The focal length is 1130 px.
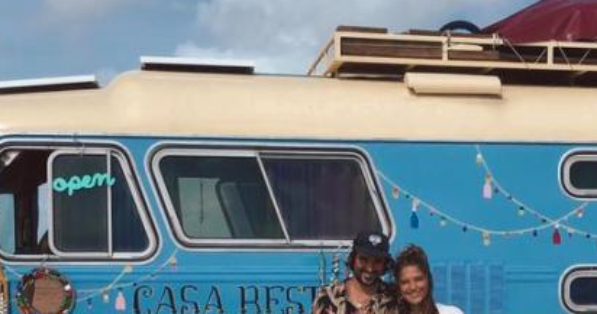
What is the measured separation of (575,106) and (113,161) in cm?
288

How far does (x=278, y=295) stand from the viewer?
668 centimetres

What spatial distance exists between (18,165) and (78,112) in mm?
471

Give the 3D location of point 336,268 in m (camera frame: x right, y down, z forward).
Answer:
(0.23, 0.67, 6.73)

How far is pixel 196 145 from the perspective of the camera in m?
6.81

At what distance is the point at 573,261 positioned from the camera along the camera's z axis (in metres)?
6.86

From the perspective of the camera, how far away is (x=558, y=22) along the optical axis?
7.45 metres

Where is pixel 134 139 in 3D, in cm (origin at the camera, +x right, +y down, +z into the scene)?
(-96, -10, 678)

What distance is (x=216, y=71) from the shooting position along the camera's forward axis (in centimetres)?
738

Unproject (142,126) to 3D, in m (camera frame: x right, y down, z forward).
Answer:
(-0.91, -0.18, 6.81)

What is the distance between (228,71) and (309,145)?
88 centimetres

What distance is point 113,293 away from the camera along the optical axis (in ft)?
21.8

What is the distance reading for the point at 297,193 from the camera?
6807 millimetres

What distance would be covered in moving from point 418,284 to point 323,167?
152 centimetres

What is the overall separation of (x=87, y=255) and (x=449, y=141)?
7.47ft

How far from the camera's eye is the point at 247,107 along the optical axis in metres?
6.89

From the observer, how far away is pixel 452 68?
23.9 ft

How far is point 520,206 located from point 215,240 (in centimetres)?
188
